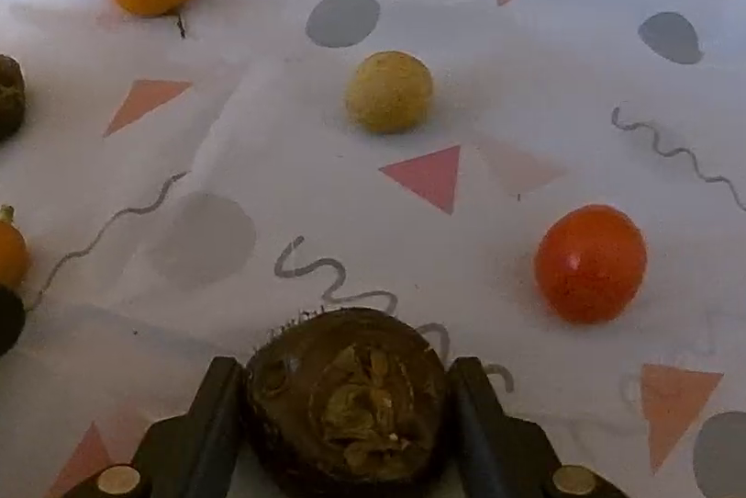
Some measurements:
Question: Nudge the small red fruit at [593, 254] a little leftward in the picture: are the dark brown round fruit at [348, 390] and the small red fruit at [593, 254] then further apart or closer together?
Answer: Closer together.

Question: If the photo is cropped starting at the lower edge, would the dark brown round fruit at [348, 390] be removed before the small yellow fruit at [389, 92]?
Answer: Yes.

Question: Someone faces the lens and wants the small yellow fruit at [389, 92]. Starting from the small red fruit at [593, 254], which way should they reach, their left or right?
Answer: Right.

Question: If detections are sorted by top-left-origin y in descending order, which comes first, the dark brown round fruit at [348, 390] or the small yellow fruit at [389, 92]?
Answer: The dark brown round fruit.

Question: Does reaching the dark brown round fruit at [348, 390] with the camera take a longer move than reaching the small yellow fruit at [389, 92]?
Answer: No.

